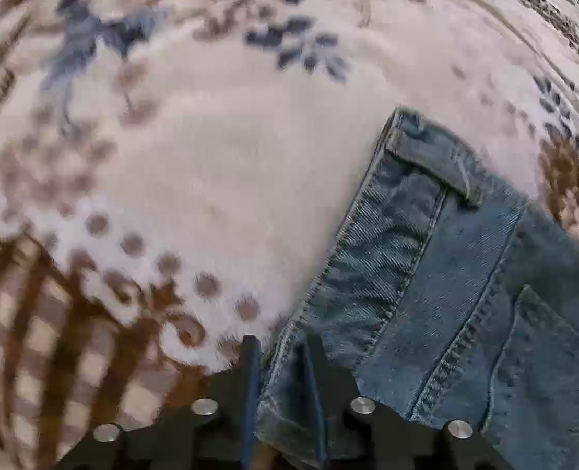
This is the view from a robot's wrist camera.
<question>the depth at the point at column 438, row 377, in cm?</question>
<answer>13.4 cm.</answer>
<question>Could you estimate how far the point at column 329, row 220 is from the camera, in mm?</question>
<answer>159 mm.</answer>
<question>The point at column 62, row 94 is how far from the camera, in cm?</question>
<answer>15.5 cm.</answer>
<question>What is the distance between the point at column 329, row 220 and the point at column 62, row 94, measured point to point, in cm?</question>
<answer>18.6 cm.</answer>
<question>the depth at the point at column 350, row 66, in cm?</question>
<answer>18.8 cm.</answer>
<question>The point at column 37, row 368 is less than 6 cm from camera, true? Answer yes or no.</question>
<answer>No.</answer>
